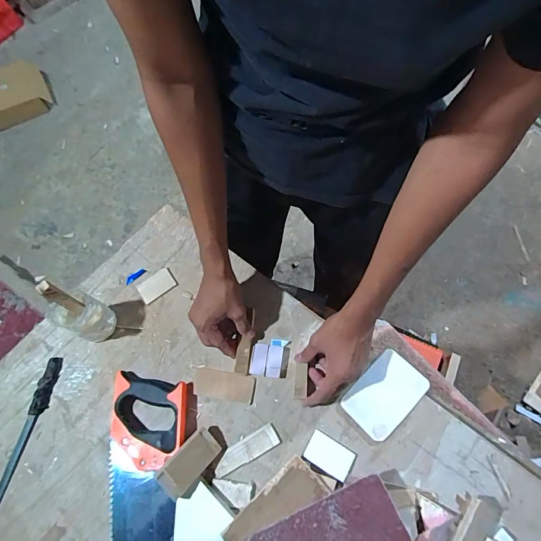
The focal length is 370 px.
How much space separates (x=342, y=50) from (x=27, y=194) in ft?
5.928

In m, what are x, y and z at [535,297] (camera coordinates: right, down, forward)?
(0.943, 0.096, 1.317)

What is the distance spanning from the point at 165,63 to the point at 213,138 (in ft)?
0.332

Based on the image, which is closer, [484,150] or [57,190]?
[484,150]

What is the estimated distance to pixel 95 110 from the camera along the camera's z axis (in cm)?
179.0

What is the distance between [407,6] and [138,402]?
1.974 ft

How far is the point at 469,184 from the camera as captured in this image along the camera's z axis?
36.6 cm

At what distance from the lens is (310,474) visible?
1.697ft

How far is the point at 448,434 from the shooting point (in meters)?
0.541

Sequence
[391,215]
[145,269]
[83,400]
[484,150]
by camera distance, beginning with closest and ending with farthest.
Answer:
[484,150], [391,215], [83,400], [145,269]

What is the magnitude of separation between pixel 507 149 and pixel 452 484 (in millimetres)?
448

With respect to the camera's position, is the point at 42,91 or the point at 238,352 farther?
the point at 42,91

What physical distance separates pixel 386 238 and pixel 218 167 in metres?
0.228

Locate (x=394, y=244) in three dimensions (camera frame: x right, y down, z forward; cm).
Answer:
(14.7, -3.1, 43.5)

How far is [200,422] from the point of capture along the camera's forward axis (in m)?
0.570

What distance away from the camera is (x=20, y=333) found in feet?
4.100

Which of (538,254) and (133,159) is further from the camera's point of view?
(133,159)

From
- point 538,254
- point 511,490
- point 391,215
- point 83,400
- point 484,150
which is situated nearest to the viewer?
point 484,150

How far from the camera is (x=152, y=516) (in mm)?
511

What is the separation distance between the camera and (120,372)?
59.6 cm

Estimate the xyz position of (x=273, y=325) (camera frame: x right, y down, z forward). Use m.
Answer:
(0.004, 0.093, 0.623)

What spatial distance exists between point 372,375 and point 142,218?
1.266 m

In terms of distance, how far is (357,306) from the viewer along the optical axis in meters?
0.491
